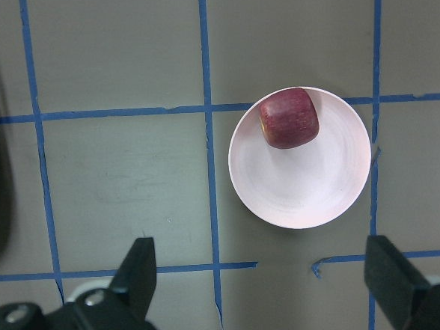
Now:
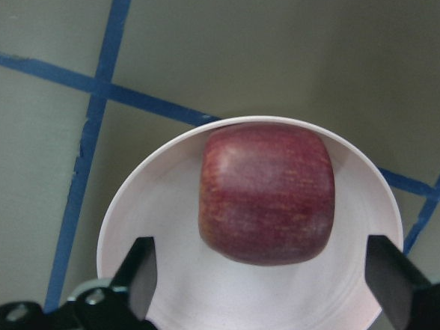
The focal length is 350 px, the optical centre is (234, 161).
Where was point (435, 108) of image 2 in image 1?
[354, 61]
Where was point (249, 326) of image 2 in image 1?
[312, 200]
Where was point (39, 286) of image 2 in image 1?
[206, 212]
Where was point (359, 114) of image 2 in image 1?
[320, 77]
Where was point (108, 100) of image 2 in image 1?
[212, 112]
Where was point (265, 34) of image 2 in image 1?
[266, 60]
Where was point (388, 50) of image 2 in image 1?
[321, 46]
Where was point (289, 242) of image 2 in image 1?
[301, 125]
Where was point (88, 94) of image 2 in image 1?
[204, 112]
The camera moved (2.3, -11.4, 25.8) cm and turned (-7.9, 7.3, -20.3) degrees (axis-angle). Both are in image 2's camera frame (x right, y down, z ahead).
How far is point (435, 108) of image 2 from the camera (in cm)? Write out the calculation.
Same point in image 1: (354, 61)
Lens distortion: small
Without the rotation = (354, 61) rotated by (7.9, -7.3, 20.3) degrees = (346, 54)
Shift in x = 346 - 435 = -89 px
Pixels from centre = 346 - 234 = 112 px
Depth = (focal length * move right - pixels from centre * move ahead) / shift = (350 * 2.3 - 112 * 25.8) / (-89) = (805 - 2889.6) / (-89) = -2084.6 / (-89) = 23.4 cm
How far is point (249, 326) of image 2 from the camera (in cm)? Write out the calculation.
Same point in image 1: (312, 200)
Lens distortion: small
Without the rotation = (312, 200) rotated by (7.9, -7.3, 20.3) degrees = (257, 168)
Shift in y = 168 - 326 = -158 px
Pixels from centre = 168 - 161 = 7 px
Depth = (focal length * move down - pixels from centre * move ahead) / shift = (350 * (-11.4) - 7 * 25.8) / (-158) = (-3990 - 180.6) / (-158) = -4170.6 / (-158) = 26.4 cm
